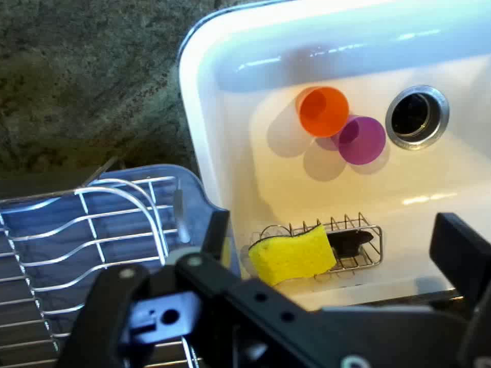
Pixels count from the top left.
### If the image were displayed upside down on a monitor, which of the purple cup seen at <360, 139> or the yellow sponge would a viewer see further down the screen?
The purple cup

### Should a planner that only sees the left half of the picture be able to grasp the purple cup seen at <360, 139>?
No

